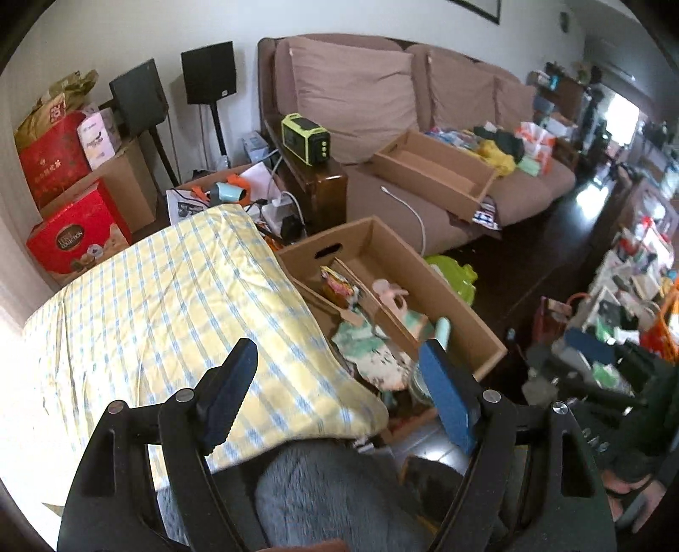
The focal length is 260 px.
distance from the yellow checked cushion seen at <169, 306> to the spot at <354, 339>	305 millimeters
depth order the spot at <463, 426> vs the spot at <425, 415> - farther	The spot at <425, 415>
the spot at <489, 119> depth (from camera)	1104 millimeters
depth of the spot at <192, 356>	256 millimeters
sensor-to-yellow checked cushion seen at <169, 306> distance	297 millimeters
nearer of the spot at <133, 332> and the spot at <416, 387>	The spot at <133, 332>
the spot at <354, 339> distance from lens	449 millimeters
